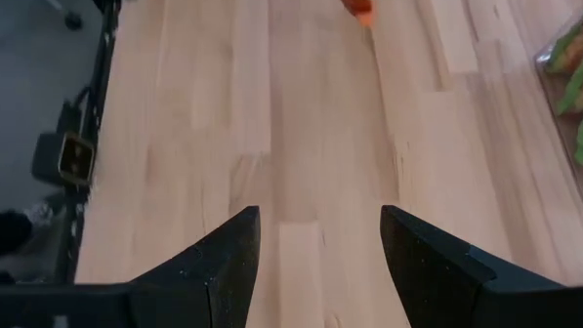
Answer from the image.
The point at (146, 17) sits 418 mm from the camera.
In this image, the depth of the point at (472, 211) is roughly 345 mm.
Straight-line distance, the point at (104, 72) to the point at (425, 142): 398 mm.
